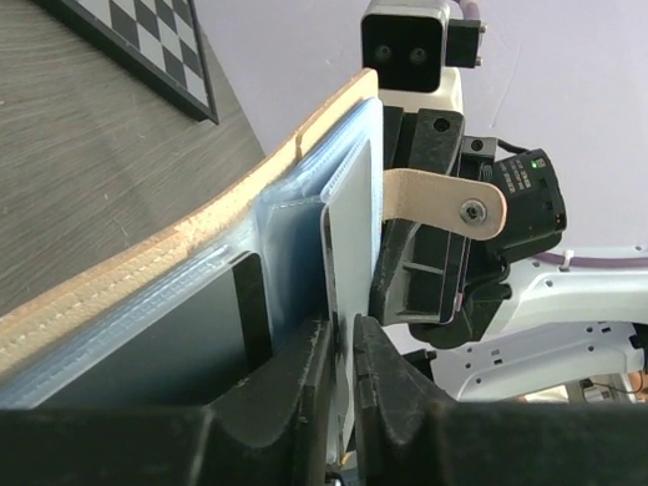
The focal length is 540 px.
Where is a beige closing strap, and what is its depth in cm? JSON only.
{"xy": [452, 203], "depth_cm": 19.0}
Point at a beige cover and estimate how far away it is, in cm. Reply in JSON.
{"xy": [16, 337], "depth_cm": 7.3}
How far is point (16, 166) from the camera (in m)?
0.330
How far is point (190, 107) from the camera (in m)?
0.557
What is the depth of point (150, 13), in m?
0.524
